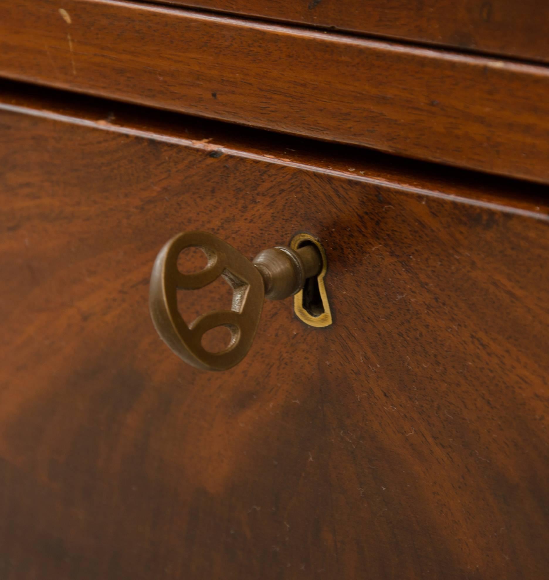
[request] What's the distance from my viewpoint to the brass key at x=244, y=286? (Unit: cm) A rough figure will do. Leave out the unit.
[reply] 20
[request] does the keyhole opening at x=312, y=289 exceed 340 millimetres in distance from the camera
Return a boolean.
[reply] false
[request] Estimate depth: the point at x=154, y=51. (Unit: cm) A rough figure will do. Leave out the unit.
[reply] 21
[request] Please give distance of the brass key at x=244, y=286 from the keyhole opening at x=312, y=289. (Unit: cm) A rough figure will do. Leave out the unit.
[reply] 3
